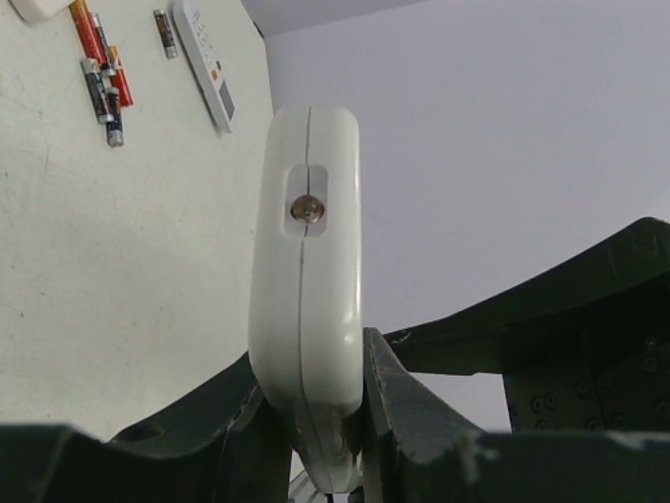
The camera sees point column 83, row 87 at a depth of 365 mm.
The camera sees point column 239, row 124 at a depth of 707 mm.
The distance from point column 594, row 232 to point column 239, row 124 is 556 mm.
